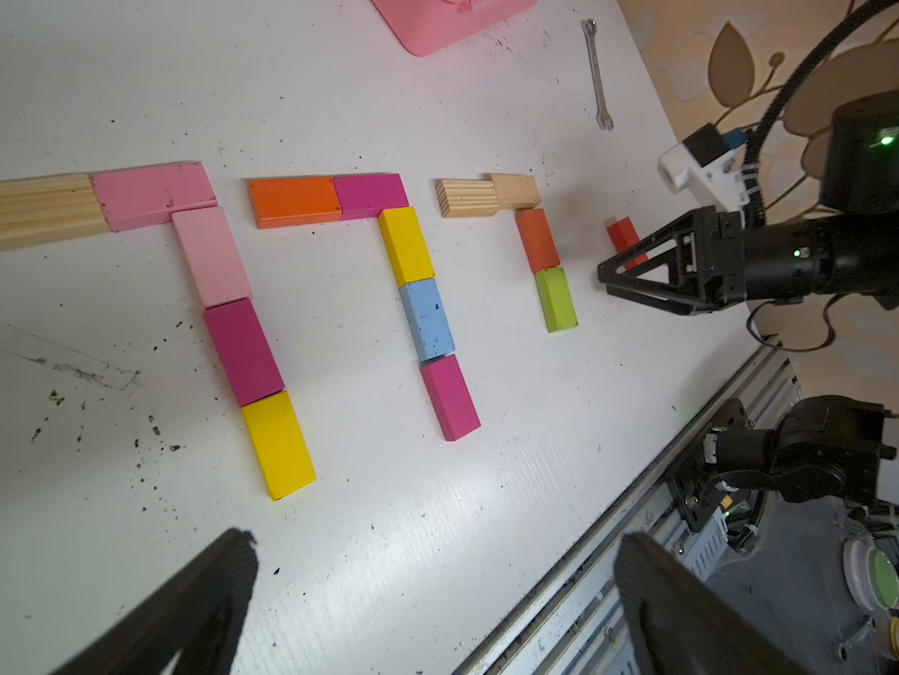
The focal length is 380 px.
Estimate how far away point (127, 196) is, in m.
0.23
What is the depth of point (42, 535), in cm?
19.1
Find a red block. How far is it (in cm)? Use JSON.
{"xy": [621, 230], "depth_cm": 45.9}
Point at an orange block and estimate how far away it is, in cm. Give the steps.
Position in the image: (288, 200)
Edges: (252, 204), (337, 196)
Apparent span = √((337 − 252)² + (204 − 196)²) = 85 px
Real span ≈ 6.0 cm
Depth = focal length × real span ÷ apparent span = 380 × 6.0 ÷ 85 = 26.8 cm
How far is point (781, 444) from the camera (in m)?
0.37
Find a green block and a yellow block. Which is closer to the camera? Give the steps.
Green block: pixel (558, 305), depth ≈ 37.8 cm
Yellow block: pixel (269, 415), depth ≈ 23.7 cm
Comparison: 23.7 < 37.8
Closer: yellow block
